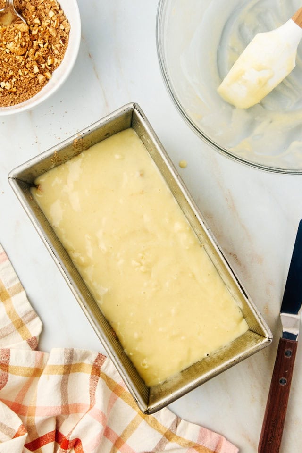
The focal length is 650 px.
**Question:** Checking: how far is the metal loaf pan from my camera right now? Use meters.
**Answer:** 0.542 m

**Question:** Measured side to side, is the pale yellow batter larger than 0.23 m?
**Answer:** Nope

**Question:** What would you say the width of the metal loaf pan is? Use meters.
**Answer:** 0.124 m

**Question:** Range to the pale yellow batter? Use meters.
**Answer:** 0.561 m

